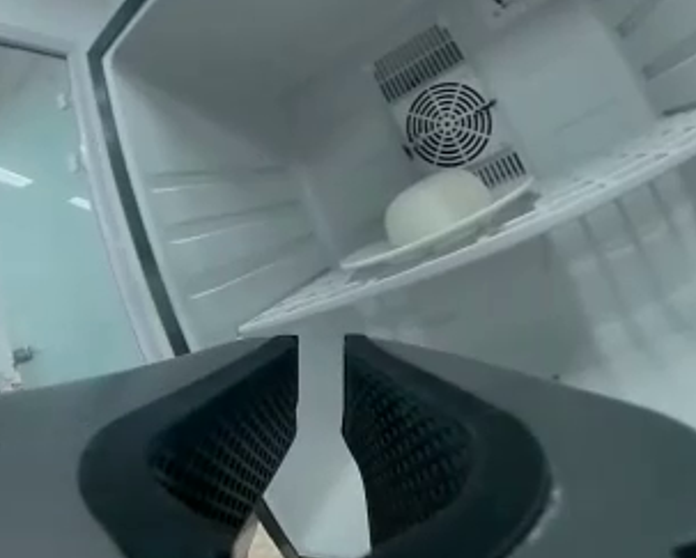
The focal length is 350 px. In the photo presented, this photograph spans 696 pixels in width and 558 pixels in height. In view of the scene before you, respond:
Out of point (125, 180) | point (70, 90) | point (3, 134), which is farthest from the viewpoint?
point (70, 90)

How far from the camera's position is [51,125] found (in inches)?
46.28

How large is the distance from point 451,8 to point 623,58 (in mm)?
171

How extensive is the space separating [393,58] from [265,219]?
212mm

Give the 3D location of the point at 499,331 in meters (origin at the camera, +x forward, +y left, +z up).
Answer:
(0.360, -0.153, -0.058)

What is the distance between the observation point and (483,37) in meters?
0.271

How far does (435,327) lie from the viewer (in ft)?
1.265

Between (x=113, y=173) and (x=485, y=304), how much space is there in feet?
1.178

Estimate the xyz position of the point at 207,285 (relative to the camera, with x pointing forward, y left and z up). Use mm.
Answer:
(245, 100, -8)

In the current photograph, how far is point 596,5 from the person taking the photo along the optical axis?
0.212 m

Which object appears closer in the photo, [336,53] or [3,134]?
[336,53]

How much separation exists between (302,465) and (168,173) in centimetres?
24.9

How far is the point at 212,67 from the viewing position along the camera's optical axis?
25.8 centimetres

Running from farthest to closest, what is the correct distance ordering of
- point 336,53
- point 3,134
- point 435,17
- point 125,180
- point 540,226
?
point 3,134
point 336,53
point 435,17
point 125,180
point 540,226

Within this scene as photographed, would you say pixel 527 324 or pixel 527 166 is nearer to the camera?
pixel 527 166

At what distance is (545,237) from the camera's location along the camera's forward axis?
0.316 meters

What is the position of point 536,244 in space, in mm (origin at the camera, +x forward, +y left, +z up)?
(322, -181, 25)

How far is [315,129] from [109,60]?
0.752 feet

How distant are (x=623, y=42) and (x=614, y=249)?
0.185 metres

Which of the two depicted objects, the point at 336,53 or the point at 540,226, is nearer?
the point at 540,226

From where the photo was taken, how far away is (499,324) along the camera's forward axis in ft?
1.175

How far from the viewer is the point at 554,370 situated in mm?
325

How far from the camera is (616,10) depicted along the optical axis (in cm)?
19.1
